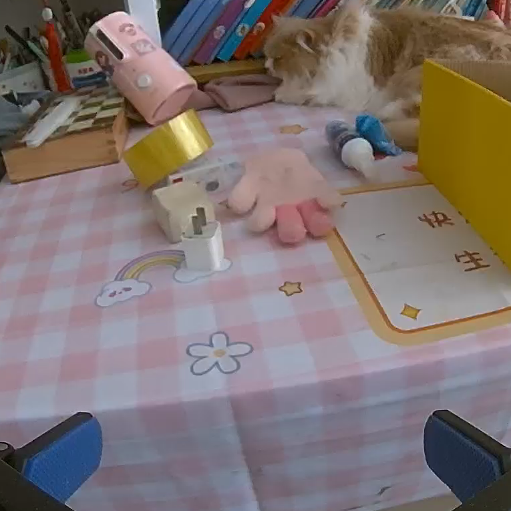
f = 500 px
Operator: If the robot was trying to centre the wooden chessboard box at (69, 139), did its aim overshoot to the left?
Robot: No
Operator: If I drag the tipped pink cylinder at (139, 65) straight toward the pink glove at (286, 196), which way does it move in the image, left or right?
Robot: Right
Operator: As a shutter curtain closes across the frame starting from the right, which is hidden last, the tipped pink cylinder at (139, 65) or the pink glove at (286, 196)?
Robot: The tipped pink cylinder
